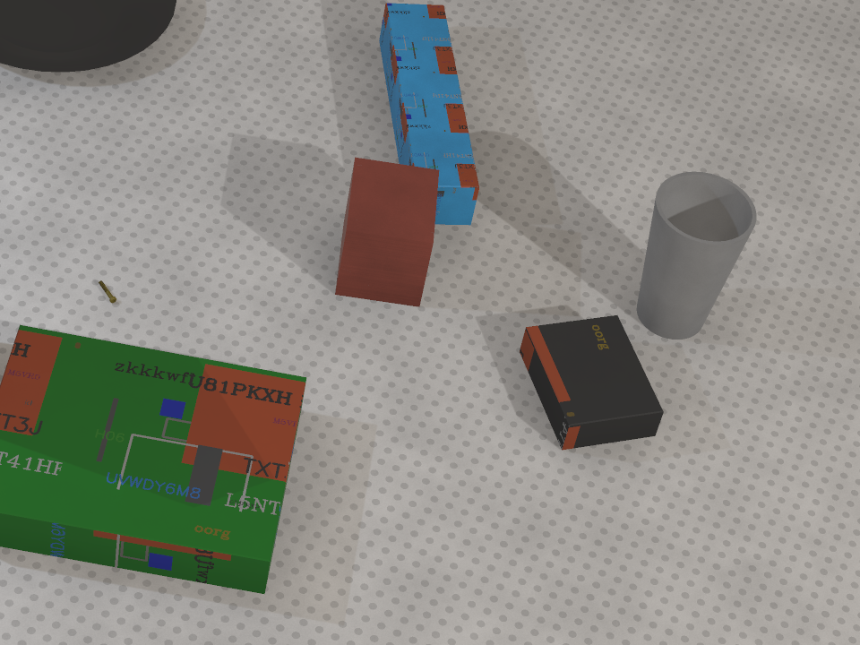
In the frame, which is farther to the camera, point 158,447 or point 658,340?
point 658,340

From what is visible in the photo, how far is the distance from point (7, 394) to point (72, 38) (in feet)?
1.274

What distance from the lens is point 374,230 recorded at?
1.520m

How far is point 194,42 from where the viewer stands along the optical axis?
1.722 m

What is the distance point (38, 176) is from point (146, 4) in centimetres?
20.0

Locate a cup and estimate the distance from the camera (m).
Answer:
(687, 261), 1.515 m

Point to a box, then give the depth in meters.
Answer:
[590,382], 1.507 meters

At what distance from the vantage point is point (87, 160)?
1617 mm

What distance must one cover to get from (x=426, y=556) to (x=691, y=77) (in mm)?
545

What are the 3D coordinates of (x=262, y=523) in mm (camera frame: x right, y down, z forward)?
(-104, 124, 1374)

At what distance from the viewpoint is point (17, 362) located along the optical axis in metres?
1.432

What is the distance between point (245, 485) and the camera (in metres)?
1.392

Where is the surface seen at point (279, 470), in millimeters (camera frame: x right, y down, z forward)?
(-95, 94, 1404)

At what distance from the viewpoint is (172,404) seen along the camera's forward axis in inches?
56.20

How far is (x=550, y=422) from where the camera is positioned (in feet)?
4.957

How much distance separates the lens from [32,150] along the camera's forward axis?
1.616 meters

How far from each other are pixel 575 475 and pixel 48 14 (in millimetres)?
565

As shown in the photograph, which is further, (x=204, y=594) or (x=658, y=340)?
(x=658, y=340)
